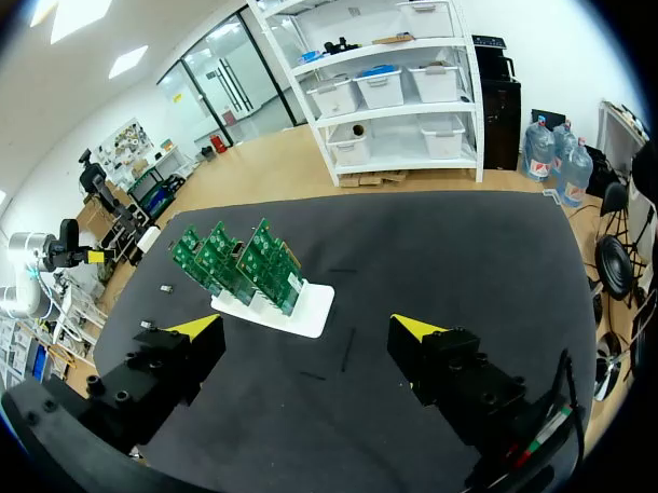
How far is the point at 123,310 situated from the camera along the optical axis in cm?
46.9

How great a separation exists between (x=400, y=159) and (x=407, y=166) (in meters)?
0.08

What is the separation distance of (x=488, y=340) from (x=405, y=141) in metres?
1.73

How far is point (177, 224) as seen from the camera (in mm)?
672

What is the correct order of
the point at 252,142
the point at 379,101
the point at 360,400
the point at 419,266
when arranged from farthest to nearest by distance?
the point at 252,142
the point at 379,101
the point at 419,266
the point at 360,400

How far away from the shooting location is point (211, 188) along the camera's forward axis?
2.85 m

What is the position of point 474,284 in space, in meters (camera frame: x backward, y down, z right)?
(-0.252, 0.050, 0.191)

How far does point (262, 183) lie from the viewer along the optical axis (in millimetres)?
2326

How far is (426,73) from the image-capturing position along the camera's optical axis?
910 mm

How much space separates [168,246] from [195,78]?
13.842 feet

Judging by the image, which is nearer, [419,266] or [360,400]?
[360,400]

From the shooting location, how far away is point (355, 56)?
95.5cm

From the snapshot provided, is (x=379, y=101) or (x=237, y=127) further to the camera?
(x=237, y=127)

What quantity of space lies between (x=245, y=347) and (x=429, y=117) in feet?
5.74

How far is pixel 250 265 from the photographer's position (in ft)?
0.72

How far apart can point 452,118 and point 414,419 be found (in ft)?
5.70

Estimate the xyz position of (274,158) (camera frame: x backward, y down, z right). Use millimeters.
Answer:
(-2719, -1142, -692)

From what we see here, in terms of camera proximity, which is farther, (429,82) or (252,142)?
(252,142)

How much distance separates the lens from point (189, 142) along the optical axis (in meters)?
3.97

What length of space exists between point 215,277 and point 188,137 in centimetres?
530.1

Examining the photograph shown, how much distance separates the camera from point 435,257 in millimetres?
301

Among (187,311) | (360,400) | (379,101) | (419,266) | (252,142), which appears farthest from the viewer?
(252,142)

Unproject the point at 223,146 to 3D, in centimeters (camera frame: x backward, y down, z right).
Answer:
(-396.0, -204.9, -212.1)
